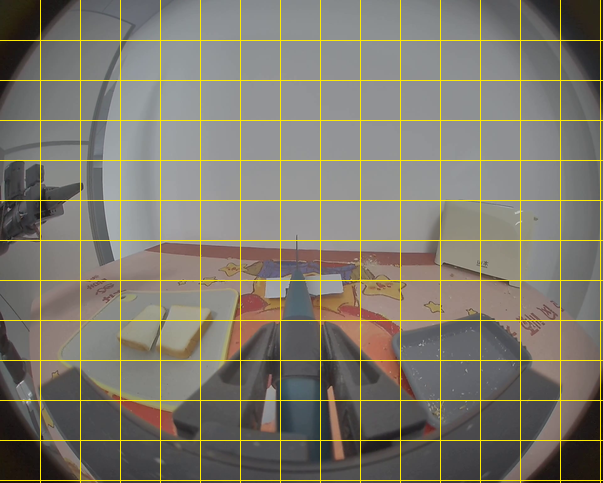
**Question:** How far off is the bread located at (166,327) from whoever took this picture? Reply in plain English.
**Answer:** Looks like 5.8 in.

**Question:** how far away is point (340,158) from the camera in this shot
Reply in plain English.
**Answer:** Depth: 15.7 in.

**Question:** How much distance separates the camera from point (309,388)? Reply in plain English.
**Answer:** Looks like 2.0 in.

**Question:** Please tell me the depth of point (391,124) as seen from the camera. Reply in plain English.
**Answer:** About 13.5 in.

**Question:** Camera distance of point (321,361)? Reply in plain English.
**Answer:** About 2.5 in from the camera.

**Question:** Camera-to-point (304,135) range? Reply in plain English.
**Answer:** 15.8 in, roughly.

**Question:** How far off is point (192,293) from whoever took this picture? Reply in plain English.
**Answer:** I'd estimate 9.5 in.

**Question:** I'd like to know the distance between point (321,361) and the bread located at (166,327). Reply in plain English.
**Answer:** roughly 7.8 in

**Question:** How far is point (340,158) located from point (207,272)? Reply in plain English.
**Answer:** 17.1 in or so.

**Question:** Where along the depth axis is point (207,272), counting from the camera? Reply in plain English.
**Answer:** Its depth is about 12.9 in.

